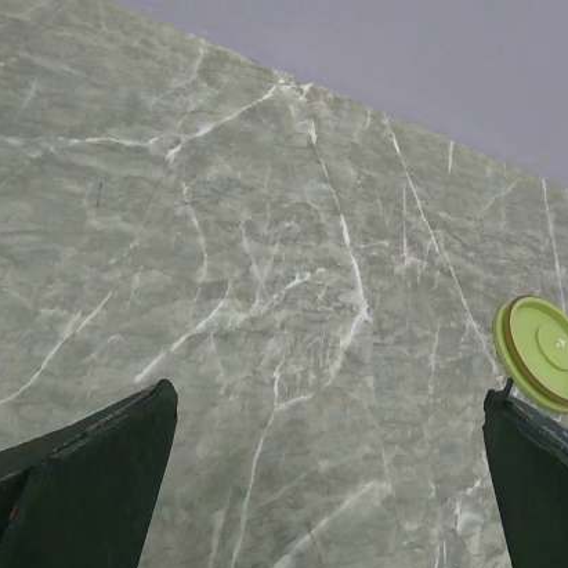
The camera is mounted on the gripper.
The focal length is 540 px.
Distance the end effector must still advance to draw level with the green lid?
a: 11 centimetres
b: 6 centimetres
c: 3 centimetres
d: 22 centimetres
d
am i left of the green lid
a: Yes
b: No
a
